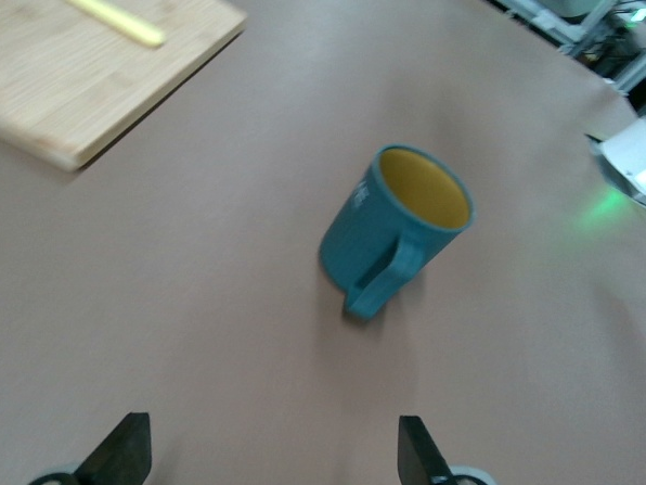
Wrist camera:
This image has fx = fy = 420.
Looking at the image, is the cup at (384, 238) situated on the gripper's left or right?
The answer is right.

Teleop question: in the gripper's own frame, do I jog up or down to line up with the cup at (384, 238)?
It's up in the gripper's frame.

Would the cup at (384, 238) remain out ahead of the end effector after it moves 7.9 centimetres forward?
yes

